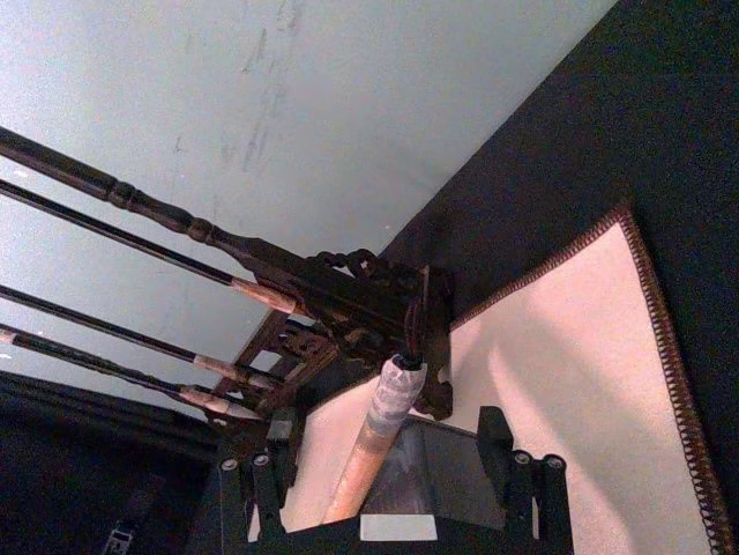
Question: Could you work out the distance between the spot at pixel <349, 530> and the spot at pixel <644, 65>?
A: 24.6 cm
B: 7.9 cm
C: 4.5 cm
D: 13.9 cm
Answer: A

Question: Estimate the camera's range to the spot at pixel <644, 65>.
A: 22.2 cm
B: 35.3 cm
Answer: A

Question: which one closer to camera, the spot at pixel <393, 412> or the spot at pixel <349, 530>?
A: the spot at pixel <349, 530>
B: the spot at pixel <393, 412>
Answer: A

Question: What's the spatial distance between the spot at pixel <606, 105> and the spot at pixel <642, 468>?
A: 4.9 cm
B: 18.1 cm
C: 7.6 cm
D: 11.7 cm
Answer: B

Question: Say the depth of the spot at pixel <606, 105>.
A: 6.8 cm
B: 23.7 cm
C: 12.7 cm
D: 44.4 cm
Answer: B

